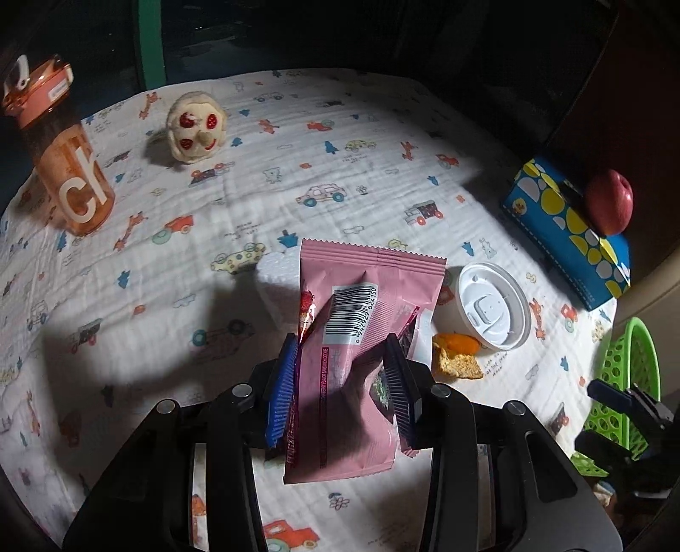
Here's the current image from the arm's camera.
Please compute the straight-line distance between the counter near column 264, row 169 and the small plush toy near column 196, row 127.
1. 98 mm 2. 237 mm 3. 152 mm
1.
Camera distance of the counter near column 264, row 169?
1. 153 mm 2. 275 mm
2.
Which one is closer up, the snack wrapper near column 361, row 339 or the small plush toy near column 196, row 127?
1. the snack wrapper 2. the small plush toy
1.
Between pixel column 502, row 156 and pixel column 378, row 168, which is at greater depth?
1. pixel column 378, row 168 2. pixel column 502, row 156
2.
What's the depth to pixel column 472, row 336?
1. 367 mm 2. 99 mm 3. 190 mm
3.
